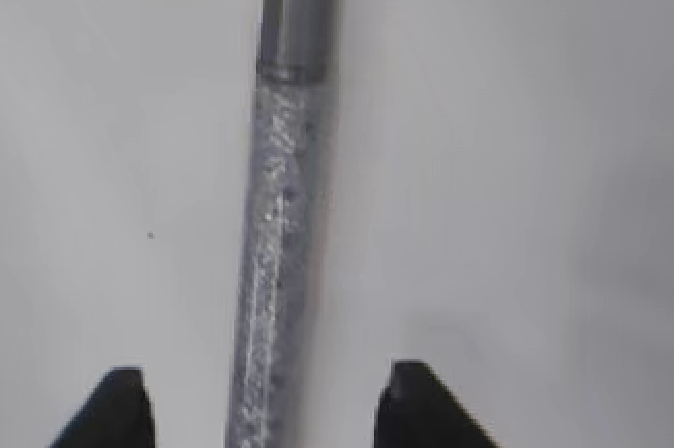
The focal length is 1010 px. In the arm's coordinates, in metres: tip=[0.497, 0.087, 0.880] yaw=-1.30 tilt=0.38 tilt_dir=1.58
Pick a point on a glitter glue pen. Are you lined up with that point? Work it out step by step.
Glitter glue pen: at (280, 221)
Where the gripper would land: (411, 171)
Gap right in the picture ≈ -0.023 m
Gap up in the picture ≈ -0.009 m
Picture right, in the arm's axes = (cos(yaw), sin(yaw)) = (cos(-1.30), sin(-1.30)) = (0.267, -0.964)
Picture up, in the arm's axes = (-sin(yaw), cos(yaw)) = (0.964, 0.267)
Move = gap right × picture right + gap up × picture up = -0.023 × (0.267, -0.964) + (-0.009) × (0.964, 0.267) = (-0.015, 0.020) m
Target = tip + move = (0.497, 0.087) + (-0.015, 0.020) = (0.482, 0.107) m
Length of the move = √((-0.015)² + 0.020²) = 0.025 m
Lined up (within 0.02 m)? 0.025 ≥ 0.02, so no
